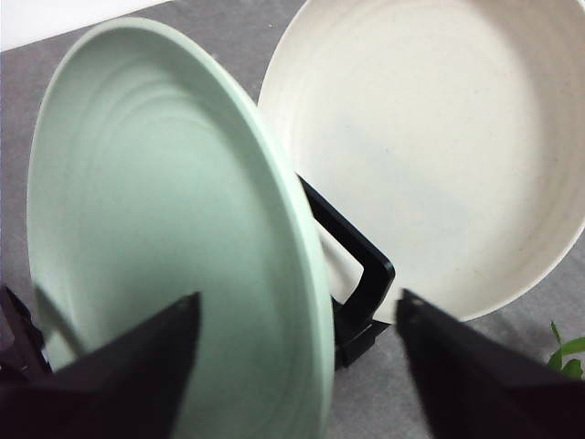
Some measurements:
Prompt: How far do I need to slide sideways to line up with the green plate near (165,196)?
(A) 5.6cm right
(B) 5.6cm left
Response: B

Prompt: in gripper frame, up/down to the green plate?
Response: 2.0cm up

Prompt: Approach-axis distance from fingertips to the green plate, please.
(A) 2.4cm
(B) 5.3cm
(C) 7.9cm
(D) 3.6cm
Response: B

